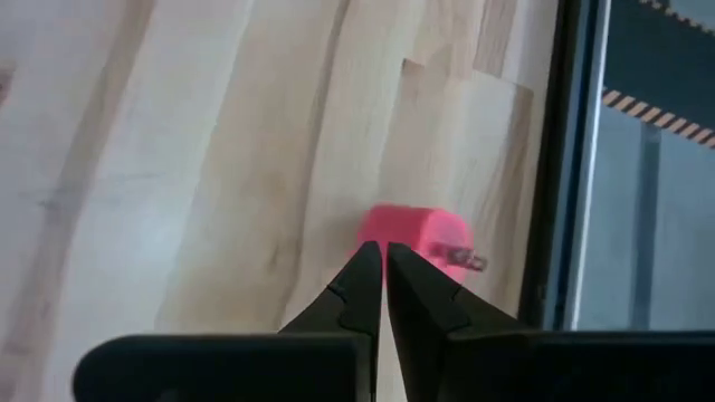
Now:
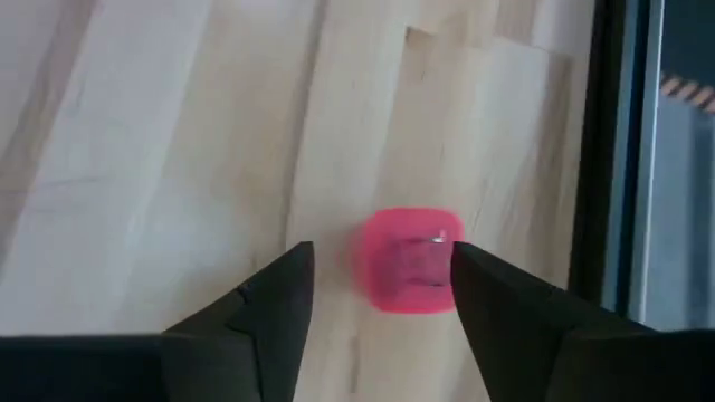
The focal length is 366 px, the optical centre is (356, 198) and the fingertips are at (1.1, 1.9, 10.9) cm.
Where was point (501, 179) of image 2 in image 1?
[474, 186]
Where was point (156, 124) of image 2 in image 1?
[198, 130]
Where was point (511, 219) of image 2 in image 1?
[481, 219]
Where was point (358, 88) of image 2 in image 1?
[363, 106]
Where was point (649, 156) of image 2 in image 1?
[588, 173]
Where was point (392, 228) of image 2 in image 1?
[391, 222]
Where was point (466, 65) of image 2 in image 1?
[450, 92]
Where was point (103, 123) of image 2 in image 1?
[153, 127]
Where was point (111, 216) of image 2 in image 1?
[159, 208]
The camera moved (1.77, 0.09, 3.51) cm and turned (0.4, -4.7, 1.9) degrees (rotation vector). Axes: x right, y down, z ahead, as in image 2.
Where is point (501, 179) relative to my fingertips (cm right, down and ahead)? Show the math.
Match in image 1: (474, 186)
Lens distortion: small
With the camera's turn undone = (474, 186) rotated by (-0.4, 4.7, -1.9) degrees = (508, 184)
Shift in x = 508 - 501 = 7 px, too small to triangulate
Estimated depth ~ 16.9 cm
Right of the camera = (x - centre x) * depth / focal length = (501 - 356) * 16.9 / 366 = 6.7 cm
Down from the camera = (y - centre y) * depth / focal length = (179 - 198) * 16.9 / 366 = -0.9 cm
Offset = (right, down, depth) - fingertips = (6.7, -0.9, 16.9) - (1.1, 1.9, 10.9) = (5.6, -2.8, 6.0) cm
Between the fingers? no
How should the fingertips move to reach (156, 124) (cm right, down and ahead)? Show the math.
Match in image 1: (198, 130)
Lens distortion: small
With the camera's turn undone = (198, 130) rotated by (-0.4, 4.7, -1.9) degrees = (231, 139)
Shift in x = 231 - 156 = 75 px
Pixels from centre = 231 - 356 = -125 px
Depth = (focal length * move right - pixels from centre * move ahead) / shift = (366 * 1.77 - (-125) * 3.51) / 75 = (647.82 - (-438.75)) / 75 = 1086.57 / 75 = 14.5 cm
Right of the camera = (x - centre x) * depth / focal length = (156 - 356) * 14.5 / 366 = -7.9 cm
Down from the camera = (y - centre y) * depth / focal length = (124 - 198) * 14.5 / 366 = -2.9 cm
Offset = (right, down, depth) - fingertips = (-7.9, -2.9, 14.5) - (1.1, 1.9, 10.9) = (-9.0, -4.8, 3.6) cm
Between the fingers? no
